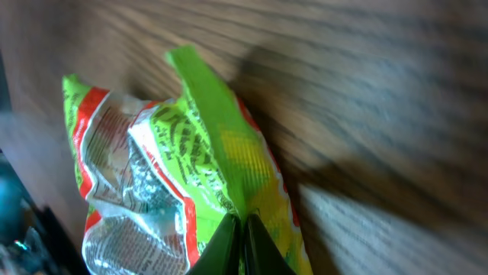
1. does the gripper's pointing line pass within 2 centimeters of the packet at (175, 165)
Nope.
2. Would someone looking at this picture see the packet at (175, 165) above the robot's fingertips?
Yep.
